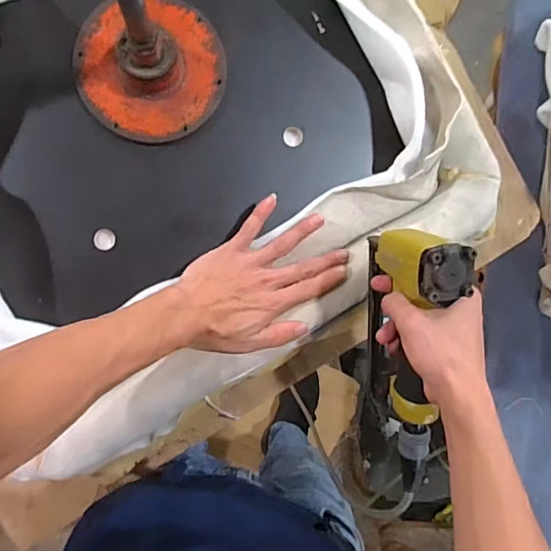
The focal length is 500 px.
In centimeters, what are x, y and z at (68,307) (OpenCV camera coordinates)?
(-20.2, 3.2, 48.4)

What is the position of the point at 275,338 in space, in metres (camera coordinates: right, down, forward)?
(0.000, 0.060, 0.469)

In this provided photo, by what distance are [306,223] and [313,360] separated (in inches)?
7.20

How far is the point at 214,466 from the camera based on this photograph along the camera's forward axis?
604 mm

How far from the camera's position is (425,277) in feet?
1.263

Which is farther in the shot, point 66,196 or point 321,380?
point 321,380

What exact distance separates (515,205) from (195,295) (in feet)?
1.415

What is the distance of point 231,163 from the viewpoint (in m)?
0.514

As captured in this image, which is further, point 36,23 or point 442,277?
point 36,23

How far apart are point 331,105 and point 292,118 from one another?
43mm

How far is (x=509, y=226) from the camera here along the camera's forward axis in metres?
0.627

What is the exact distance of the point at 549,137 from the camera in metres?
0.882

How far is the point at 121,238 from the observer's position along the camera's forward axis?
501 millimetres

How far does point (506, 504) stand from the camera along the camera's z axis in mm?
351

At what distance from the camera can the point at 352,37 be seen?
523 millimetres

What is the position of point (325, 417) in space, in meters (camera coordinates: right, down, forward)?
(0.135, 0.382, 1.336)

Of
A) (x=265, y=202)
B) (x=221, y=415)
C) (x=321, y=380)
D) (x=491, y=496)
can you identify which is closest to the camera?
(x=491, y=496)

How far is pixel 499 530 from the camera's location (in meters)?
0.347

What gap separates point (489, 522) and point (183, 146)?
1.376 ft

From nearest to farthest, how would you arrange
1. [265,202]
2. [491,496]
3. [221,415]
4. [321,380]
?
[491,496] < [265,202] < [221,415] < [321,380]

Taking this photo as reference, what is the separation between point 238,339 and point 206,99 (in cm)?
24.1

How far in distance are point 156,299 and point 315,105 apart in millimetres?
266

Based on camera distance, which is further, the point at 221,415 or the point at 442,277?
the point at 221,415
